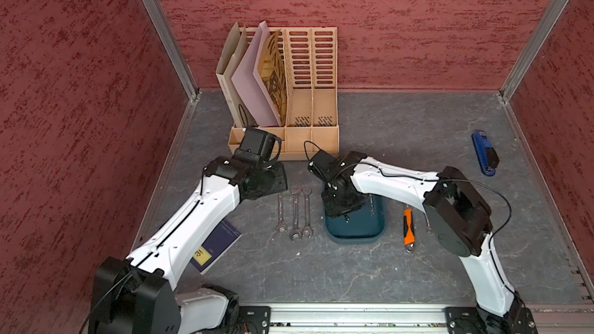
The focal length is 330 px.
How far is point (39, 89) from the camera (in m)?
0.622
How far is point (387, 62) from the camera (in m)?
1.167
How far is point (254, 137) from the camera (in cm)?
65.3
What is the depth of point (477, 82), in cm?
123.7
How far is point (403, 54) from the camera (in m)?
1.140
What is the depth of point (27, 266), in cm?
59.8
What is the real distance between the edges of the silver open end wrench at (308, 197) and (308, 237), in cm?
11.2
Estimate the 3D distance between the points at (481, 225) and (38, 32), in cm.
88.0
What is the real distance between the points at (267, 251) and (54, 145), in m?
0.524
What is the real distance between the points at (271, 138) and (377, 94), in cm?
64.5
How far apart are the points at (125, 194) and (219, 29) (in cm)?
55.8
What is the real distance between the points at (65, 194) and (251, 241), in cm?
42.4
